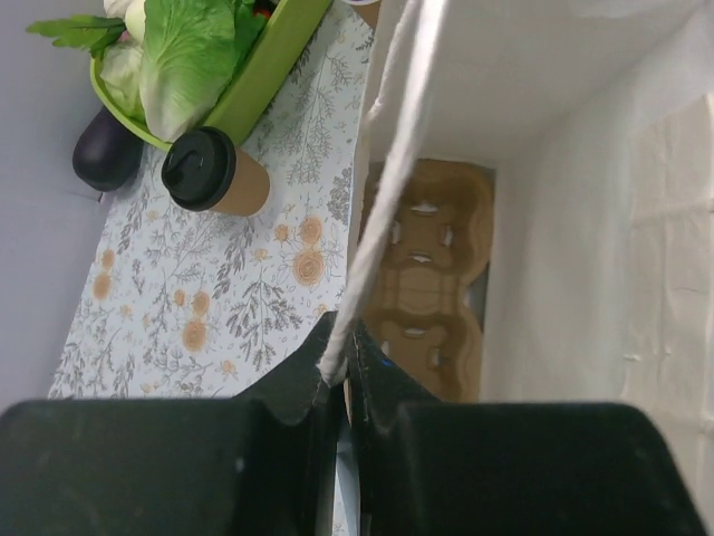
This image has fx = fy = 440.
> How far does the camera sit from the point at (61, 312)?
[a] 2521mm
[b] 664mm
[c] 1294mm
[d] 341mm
[b] 664mm
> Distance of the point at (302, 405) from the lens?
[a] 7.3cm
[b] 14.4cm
[a] 7.3cm
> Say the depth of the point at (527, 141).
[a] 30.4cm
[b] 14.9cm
[a] 30.4cm
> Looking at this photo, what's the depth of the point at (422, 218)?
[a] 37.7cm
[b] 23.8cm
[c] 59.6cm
[a] 37.7cm
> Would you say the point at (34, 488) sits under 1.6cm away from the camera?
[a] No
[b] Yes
[a] No
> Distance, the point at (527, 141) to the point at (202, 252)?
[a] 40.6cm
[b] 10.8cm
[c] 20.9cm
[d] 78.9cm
[a] 40.6cm
